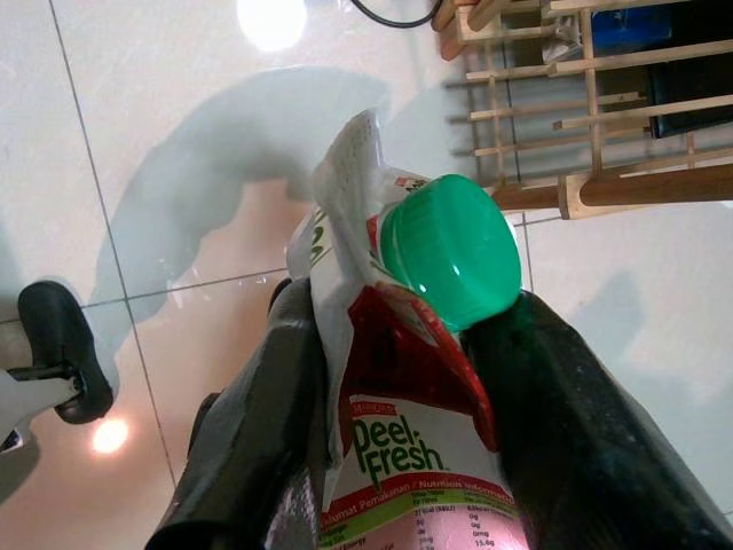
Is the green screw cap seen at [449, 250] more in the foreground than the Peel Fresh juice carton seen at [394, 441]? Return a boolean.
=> True
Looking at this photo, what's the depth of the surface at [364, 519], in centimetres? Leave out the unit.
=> 9.3
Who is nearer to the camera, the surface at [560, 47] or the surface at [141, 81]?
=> surface at [560, 47]
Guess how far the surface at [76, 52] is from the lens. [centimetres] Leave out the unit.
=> 56.8
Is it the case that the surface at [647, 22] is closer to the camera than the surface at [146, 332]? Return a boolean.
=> True
